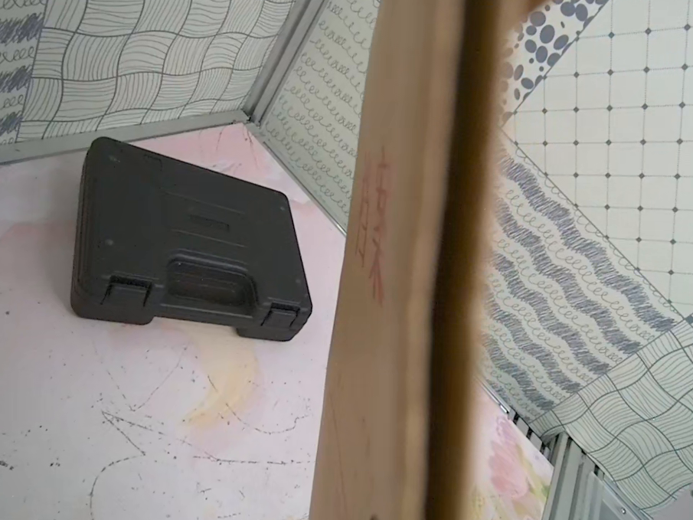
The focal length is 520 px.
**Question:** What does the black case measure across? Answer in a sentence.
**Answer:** My estimate is 22.8 cm.

